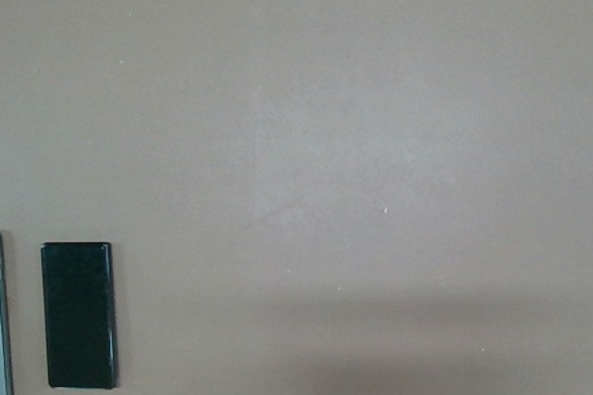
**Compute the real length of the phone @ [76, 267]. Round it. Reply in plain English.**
close to 16 centimetres

